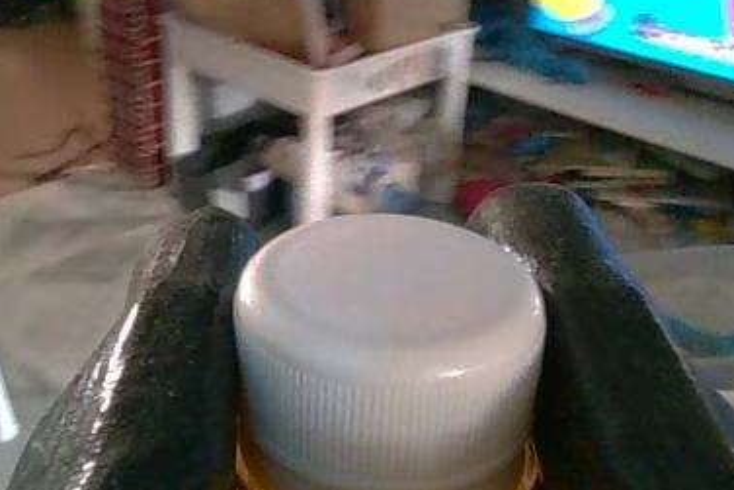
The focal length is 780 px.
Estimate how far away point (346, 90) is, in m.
1.379
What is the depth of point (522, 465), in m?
0.071
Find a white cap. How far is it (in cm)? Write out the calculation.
Pixel: (391, 330)
Edges: (240, 357), (533, 392)
Span in pixels = √((533 - 240)² + (392 - 357)²) = 295 px
Actual span ≈ 2.6 cm
Distance = focal length × actual span / span in pixels = 780 × 2.6 / 295 = 6.9 cm
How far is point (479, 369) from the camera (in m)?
0.063
